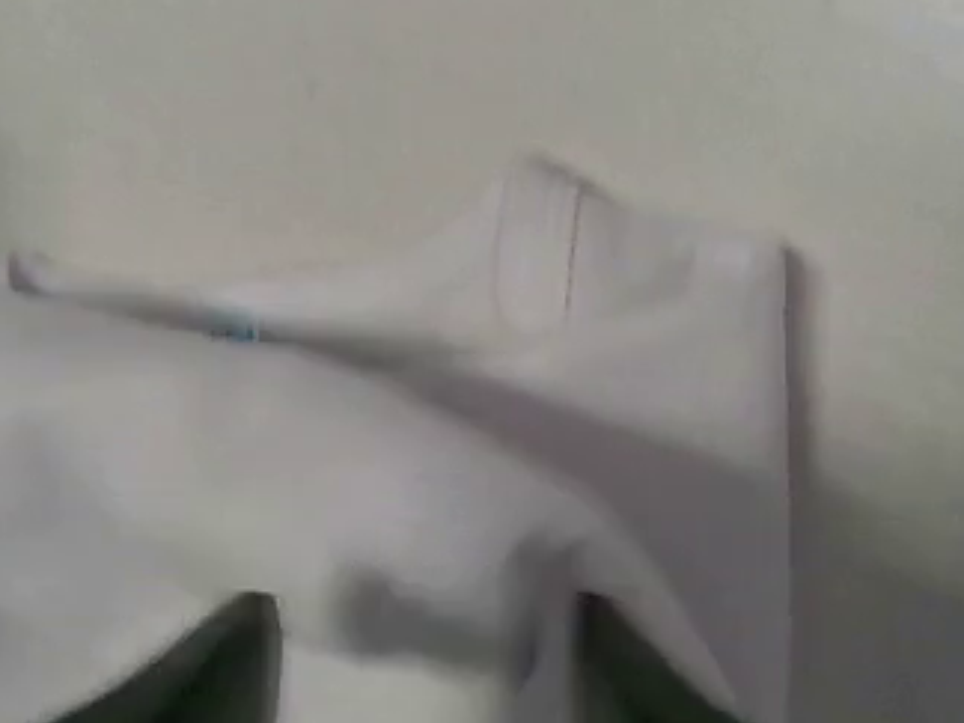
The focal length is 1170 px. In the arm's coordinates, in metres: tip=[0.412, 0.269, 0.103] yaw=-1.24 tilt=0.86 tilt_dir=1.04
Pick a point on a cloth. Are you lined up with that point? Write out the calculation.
Cloth: at (507, 415)
Spot straight below the gripper: (674, 504)
Gap right in the picture ≈ -0.034 m
Gap up in the picture ≈ 0.011 m
Picture right, in the arm's axes = (cos(yaw), sin(yaw)) = (cos(-1.24), sin(-1.24)) = (0.325, -0.946)
Picture up, in the arm's axes = (-sin(yaw), cos(yaw)) = (0.946, 0.325)
Move = gap right · picture right + gap up · picture up = -0.034 · (0.325, -0.946) + 0.011 · (0.946, 0.325) = (-0.001, 0.036) m
New position = tip + move = (0.412, 0.269) + (-0.001, 0.036) = (0.411, 0.305) m
Length of the move = √((-0.001)² + 0.036²) = 0.036 m
Lined up (within 0.02 m)? 0.036 ≥ 0.02, so no
